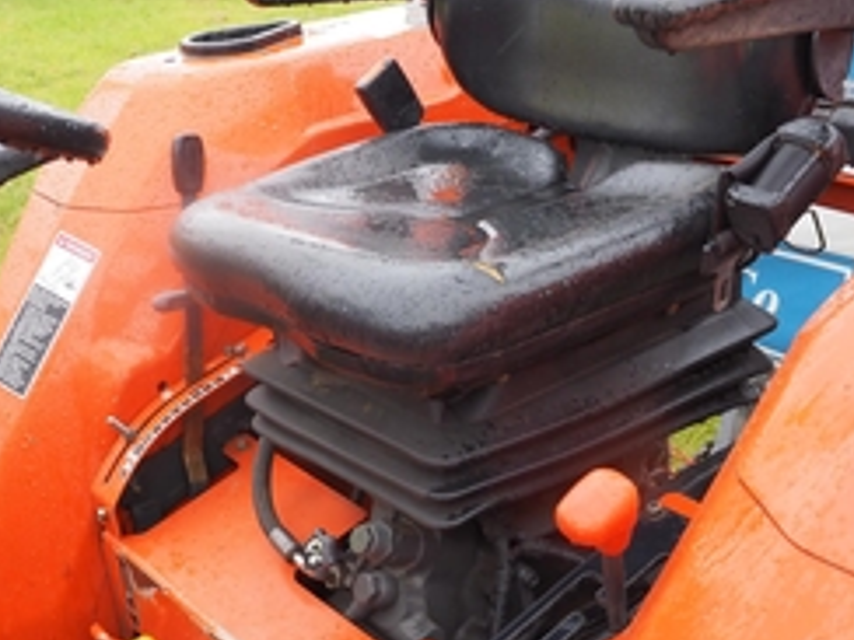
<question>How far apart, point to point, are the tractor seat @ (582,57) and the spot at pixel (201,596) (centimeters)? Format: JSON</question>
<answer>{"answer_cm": 68.3}</answer>
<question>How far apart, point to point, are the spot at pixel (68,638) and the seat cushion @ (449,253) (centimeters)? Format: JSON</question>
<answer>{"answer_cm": 64.0}</answer>
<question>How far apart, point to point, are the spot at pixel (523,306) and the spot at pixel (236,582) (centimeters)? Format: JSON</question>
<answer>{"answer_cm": 45.6}</answer>
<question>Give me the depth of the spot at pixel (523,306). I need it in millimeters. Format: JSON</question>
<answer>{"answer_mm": 1961}</answer>
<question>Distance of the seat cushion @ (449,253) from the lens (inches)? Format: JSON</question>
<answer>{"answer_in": 80.1}</answer>
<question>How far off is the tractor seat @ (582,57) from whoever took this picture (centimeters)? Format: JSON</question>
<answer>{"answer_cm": 227.1}</answer>
